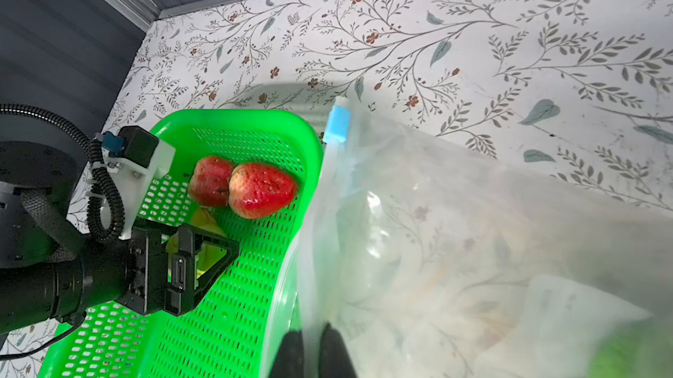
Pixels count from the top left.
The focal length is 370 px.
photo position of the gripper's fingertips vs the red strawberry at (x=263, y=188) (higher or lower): lower
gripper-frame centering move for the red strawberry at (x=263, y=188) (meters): 0.048 left; 0.132 down
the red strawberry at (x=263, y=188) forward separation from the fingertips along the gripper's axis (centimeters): 26.8
